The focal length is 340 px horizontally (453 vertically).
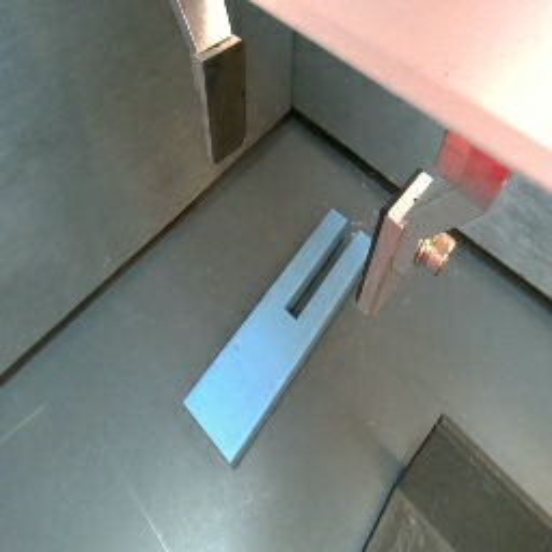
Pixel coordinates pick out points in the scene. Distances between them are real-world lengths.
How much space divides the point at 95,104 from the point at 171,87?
5.5 cm

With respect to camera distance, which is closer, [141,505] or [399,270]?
[399,270]

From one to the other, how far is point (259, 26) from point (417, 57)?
0.862 feet

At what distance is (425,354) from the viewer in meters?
0.225

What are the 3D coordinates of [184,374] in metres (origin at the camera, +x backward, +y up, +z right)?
(-0.219, -0.047, -0.055)

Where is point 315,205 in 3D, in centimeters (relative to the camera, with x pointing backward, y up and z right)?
(-28.0, 4.5, 3.8)

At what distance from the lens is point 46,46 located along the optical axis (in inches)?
8.27

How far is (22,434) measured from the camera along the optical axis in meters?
0.203

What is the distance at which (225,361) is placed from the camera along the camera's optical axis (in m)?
0.206

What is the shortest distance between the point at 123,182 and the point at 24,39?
0.268ft

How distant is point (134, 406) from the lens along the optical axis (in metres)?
0.210

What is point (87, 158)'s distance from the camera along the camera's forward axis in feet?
0.744

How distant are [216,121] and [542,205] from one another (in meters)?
0.228

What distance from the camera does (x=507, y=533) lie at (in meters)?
0.160

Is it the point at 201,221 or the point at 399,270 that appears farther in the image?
the point at 201,221

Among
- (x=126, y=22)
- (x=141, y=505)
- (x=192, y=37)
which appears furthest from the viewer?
(x=126, y=22)

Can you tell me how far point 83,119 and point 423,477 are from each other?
264 millimetres

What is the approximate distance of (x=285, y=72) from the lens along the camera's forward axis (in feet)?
1.022

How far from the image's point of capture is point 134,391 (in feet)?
0.701

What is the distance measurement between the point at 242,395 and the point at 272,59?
226 mm

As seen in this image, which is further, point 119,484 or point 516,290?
point 516,290

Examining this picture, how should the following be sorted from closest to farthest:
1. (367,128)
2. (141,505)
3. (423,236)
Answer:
(423,236) → (141,505) → (367,128)

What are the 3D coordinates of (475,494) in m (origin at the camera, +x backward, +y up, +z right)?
(-0.165, -0.080, 0.102)
